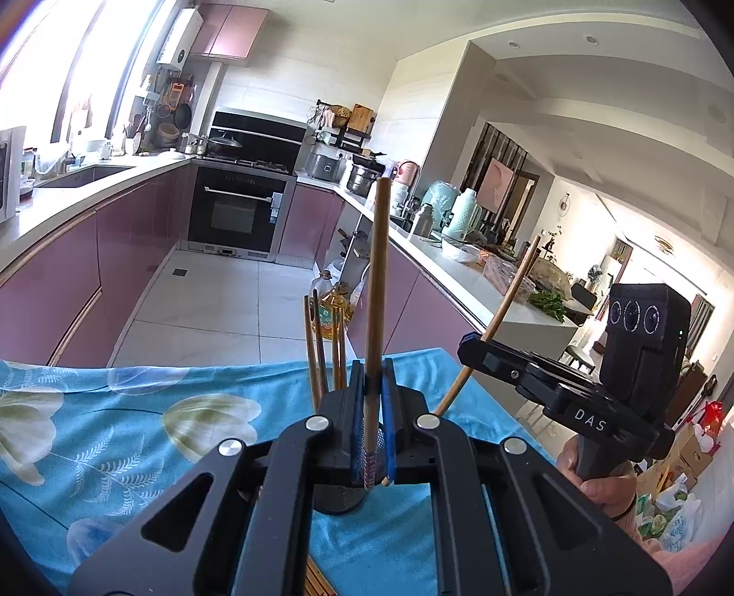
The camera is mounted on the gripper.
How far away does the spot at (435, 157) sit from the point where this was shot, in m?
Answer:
Approximately 1.657 m.
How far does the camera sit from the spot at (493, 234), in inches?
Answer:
The camera is 106.3 in from the spot at (493, 234).
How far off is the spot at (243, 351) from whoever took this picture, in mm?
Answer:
Maybe 1379 mm.
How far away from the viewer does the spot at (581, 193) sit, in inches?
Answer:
It's about 142.9 in away.
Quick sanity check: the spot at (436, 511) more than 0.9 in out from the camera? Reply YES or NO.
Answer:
YES.
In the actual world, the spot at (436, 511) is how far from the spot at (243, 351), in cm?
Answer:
151.4 cm or so.
